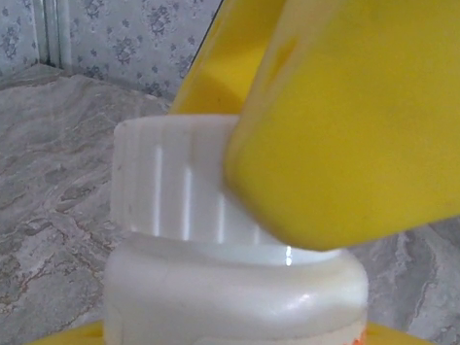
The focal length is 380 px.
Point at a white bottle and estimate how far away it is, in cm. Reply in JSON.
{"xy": [235, 327], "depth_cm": 4.7}
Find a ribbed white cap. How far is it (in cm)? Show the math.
Position in the image: (170, 193)
Edge pixels: (195, 115), (195, 241)
Apparent span = 241 - 115 = 126 px
Real span ≈ 1.6 cm
Distance from the camera = focal length * real span / apparent span = 380 * 1.6 / 126 = 4.8 cm
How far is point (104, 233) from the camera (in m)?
0.373
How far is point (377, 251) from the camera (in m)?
0.427
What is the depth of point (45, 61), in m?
0.680
